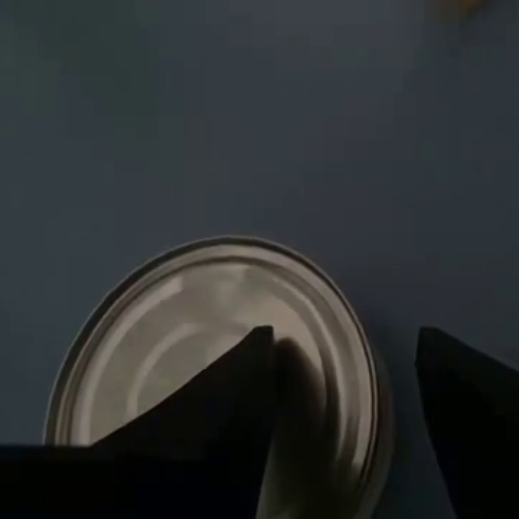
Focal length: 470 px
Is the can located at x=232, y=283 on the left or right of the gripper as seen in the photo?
Left

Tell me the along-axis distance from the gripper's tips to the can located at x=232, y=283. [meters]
About 0.016 m

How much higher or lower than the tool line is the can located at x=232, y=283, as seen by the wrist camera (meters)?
0.008 m up

